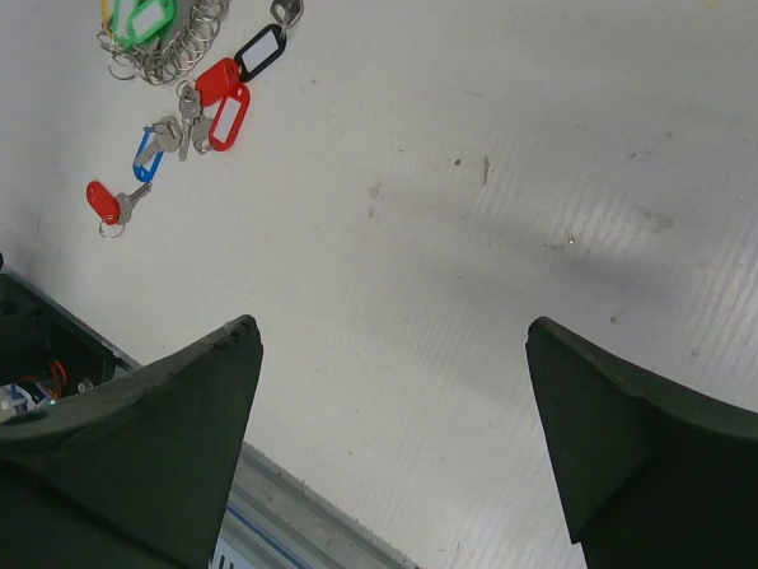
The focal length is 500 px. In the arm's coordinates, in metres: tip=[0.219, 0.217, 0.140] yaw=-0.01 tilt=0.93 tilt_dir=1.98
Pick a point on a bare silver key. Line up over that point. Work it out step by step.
Bare silver key: at (126, 203)
Where the gripper would land: (507, 288)
Gap right in the picture ≈ -0.315 m
Gap up in the picture ≈ 0.052 m
Picture right, in the arm's axes = (cos(yaw), sin(yaw)) = (cos(-0.01), sin(-0.01)) = (1.000, -0.010)
Picture up, in the arm's axes = (-sin(yaw), cos(yaw)) = (0.010, 1.000)
Move = gap right × picture right + gap up × picture up = -0.315 × (1.000, -0.010) + 0.052 × (0.010, 1.000) = (-0.314, 0.055) m
New position = tip + move = (0.219, 0.217) + (-0.314, 0.055) = (-0.095, 0.272) m
Distance to move = √((-0.314)² + 0.055²) = 0.319 m
Already lined up (within 0.02 m)? 0.319 ≥ 0.02, so no
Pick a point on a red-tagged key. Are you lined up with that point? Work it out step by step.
Red-tagged key: at (234, 107)
Where the gripper would land: (507, 288)
Gap right in the picture ≈ -0.189 m
Gap up in the picture ≈ 0.113 m
Picture right, in the arm's axes = (cos(yaw), sin(yaw)) = (cos(-0.01), sin(-0.01)) = (1.000, -0.010)
Picture up, in the arm's axes = (-sin(yaw), cos(yaw)) = (0.010, 1.000)
Move = gap right × picture right + gap up × picture up = -0.189 × (1.000, -0.010) + 0.113 × (0.010, 1.000) = (-0.188, 0.115) m
New position = tip + move = (0.219, 0.217) + (-0.188, 0.115) = (0.031, 0.332) m
Distance to move = √((-0.188)² + 0.115²) = 0.220 m
Lined up (within 0.02 m)? 0.220 ≥ 0.02, so no
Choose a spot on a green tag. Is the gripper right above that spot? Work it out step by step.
Green tag: at (158, 9)
Where the gripper would land: (507, 288)
Gap right in the picture ≈ -0.257 m
Gap up in the picture ≈ 0.189 m
Picture right, in the arm's axes = (cos(yaw), sin(yaw)) = (cos(-0.01), sin(-0.01)) = (1.000, -0.010)
Picture up, in the arm's axes = (-sin(yaw), cos(yaw)) = (0.010, 1.000)
Move = gap right × picture right + gap up × picture up = -0.257 × (1.000, -0.010) + 0.189 × (0.010, 1.000) = (-0.255, 0.192) m
New position = tip + move = (0.219, 0.217) + (-0.255, 0.192) = (-0.036, 0.409) m
Distance to move = √((-0.255)² + 0.192²) = 0.319 m
Lined up (within 0.02 m)? 0.319 ≥ 0.02, so no
